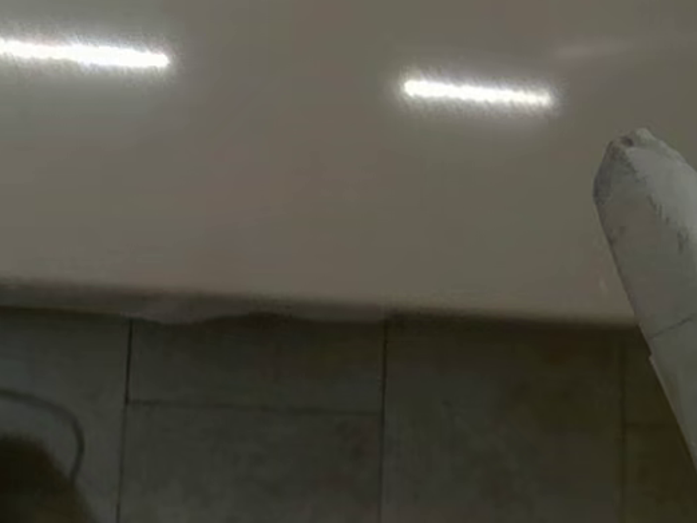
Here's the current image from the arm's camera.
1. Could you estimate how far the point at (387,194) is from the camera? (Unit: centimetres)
That's 21.2 cm.
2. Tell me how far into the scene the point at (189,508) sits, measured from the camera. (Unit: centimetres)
The camera is 110.9 cm from the point at (189,508).
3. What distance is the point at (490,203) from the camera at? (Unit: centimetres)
21.9 cm, roughly.
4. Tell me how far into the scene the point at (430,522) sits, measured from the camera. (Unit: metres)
Roughly 1.179 m from the viewpoint.
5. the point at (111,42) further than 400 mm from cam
no
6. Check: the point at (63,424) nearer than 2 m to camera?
yes
